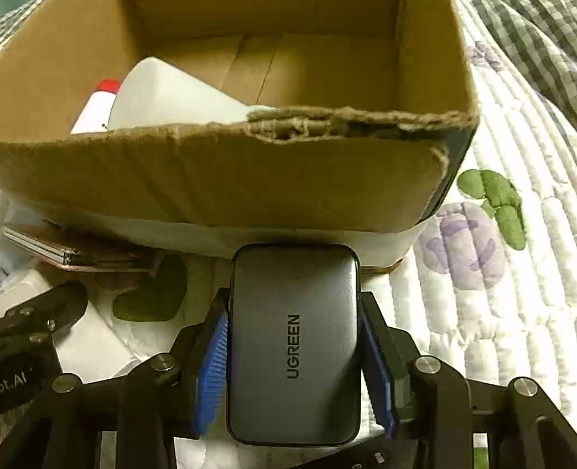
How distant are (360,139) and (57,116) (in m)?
0.206

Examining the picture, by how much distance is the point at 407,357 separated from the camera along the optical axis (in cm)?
8.3

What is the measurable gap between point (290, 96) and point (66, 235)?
157mm

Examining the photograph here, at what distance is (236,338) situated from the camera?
103mm

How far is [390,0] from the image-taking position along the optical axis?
186mm

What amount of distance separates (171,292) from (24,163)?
100 millimetres

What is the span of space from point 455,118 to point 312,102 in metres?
0.157

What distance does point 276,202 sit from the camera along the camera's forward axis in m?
0.092

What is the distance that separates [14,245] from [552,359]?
0.998 ft

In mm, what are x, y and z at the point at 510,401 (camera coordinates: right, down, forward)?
(53, 42, 62)

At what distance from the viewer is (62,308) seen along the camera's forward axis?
12.5 cm

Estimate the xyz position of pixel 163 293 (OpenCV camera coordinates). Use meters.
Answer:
(-0.065, 0.031, 0.170)

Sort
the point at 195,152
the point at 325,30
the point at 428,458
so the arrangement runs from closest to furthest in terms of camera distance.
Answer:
the point at 428,458
the point at 195,152
the point at 325,30

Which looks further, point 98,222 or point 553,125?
point 553,125

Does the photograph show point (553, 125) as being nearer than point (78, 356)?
No

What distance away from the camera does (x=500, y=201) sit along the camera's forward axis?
153 millimetres

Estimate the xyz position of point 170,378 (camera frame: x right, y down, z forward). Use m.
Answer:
(-0.029, 0.035, 0.075)

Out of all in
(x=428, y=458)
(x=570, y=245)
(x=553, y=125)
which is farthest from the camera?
(x=553, y=125)

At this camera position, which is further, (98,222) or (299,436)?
(98,222)

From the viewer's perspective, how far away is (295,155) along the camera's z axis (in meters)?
0.070

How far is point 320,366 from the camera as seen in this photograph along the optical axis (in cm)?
9.8

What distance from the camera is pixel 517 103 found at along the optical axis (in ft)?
0.570

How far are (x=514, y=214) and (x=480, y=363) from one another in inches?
3.08
